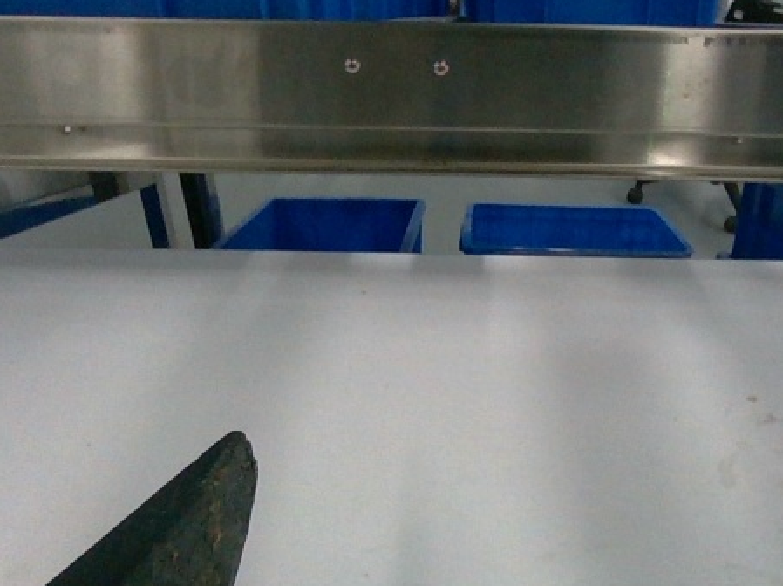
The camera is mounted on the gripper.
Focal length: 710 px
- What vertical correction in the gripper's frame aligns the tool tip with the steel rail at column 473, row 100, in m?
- 0.052 metres down
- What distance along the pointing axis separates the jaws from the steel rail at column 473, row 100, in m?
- 0.391 metres
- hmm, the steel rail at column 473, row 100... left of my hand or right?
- left
